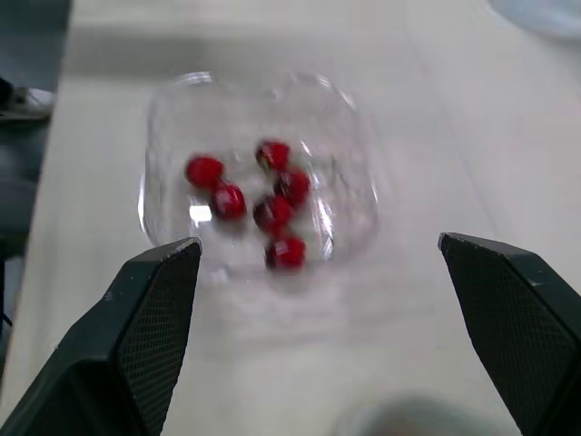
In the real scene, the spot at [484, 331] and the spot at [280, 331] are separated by 0.187 meters, point to point.
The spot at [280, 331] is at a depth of 0.253 meters.
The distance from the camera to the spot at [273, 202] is 0.287 meters.
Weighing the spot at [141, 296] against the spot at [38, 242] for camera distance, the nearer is the spot at [141, 296].
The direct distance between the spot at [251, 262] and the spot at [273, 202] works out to 0.052 meters.
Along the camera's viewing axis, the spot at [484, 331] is 0.081 meters out.
